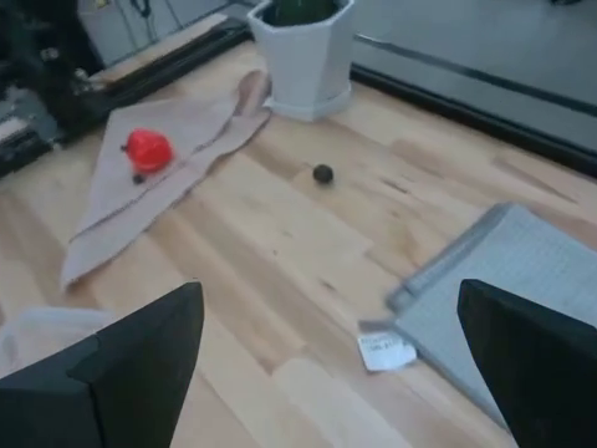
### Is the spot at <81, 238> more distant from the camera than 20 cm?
Yes.

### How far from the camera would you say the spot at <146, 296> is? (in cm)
Around 44.7 cm.

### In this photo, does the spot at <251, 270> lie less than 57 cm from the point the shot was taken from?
Yes.

